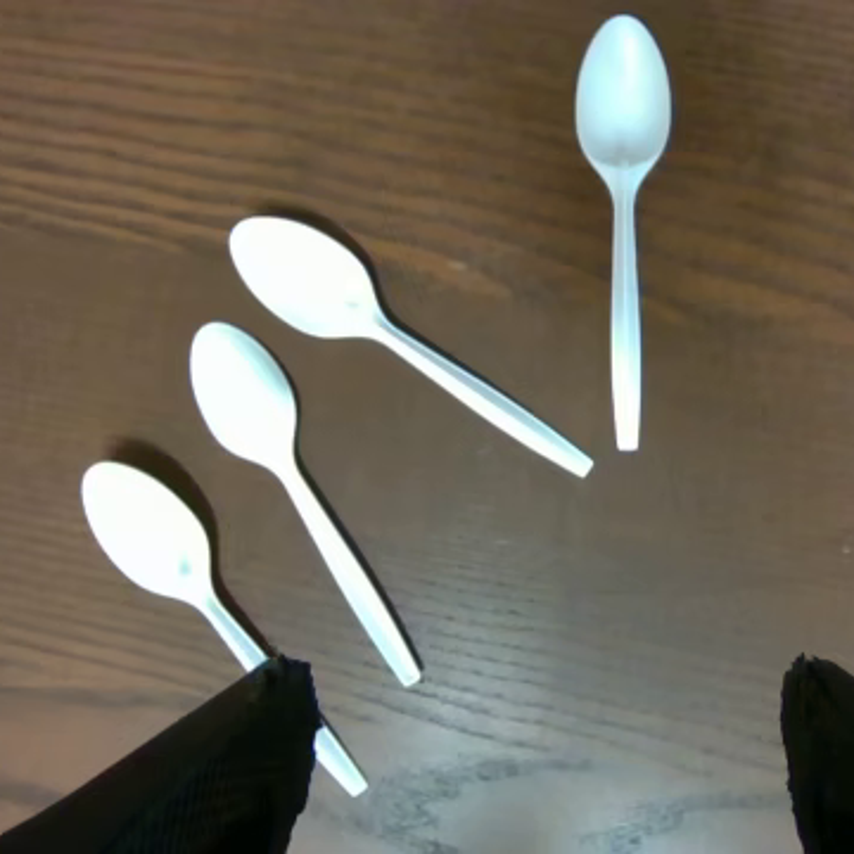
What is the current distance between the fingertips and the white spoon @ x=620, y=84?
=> 10.5 inches from the fingertips.
